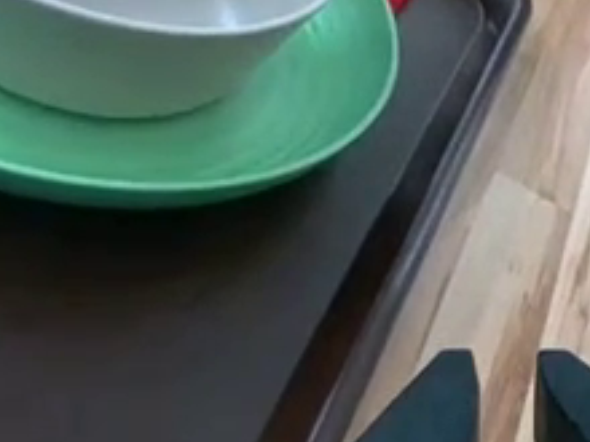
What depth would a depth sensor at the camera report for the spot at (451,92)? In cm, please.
Its depth is about 42.9 cm.
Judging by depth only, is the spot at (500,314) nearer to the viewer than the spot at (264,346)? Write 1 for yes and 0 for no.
0
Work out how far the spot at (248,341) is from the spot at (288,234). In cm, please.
Looks like 5.3 cm.
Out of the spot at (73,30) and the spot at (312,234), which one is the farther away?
The spot at (312,234) is the more distant one.
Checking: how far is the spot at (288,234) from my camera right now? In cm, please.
The spot at (288,234) sits about 33.1 cm away.
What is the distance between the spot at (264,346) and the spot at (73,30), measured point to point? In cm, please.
Roughly 11.5 cm in a straight line.
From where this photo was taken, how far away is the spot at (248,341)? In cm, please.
Looks like 29.2 cm.
